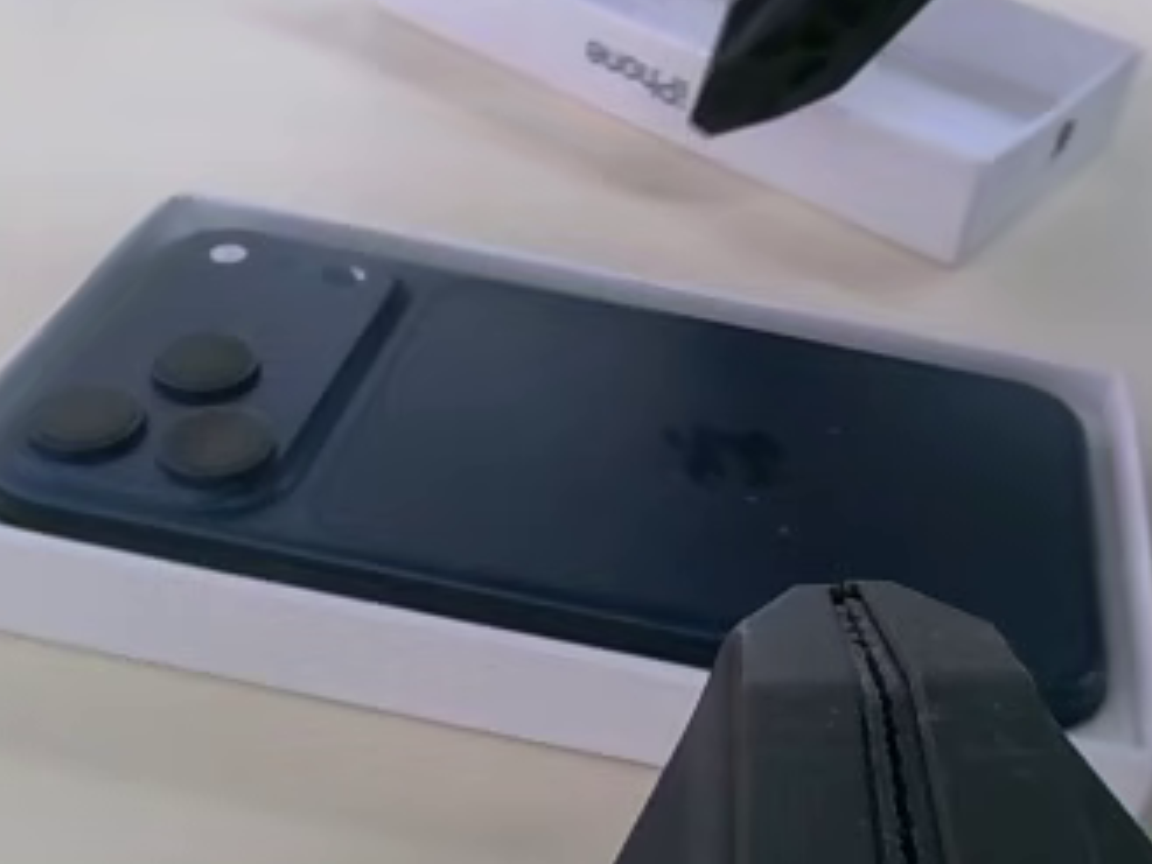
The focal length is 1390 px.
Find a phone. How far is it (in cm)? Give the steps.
Location: (299, 414)
Endpoints: (55, 361), (1095, 573)
Span in pixels = √((1095 − 55)² + (573 − 361)²) = 1061 px
True span ≈ 14.8 cm
Depth = focal length × true span ÷ span in pixels = 1390 × 14.8 ÷ 1061 = 19.4 cm
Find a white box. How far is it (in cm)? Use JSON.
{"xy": [999, 64], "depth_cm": 37.5}
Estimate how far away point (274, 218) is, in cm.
23.2
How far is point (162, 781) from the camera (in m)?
0.182
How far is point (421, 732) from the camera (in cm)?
19.3
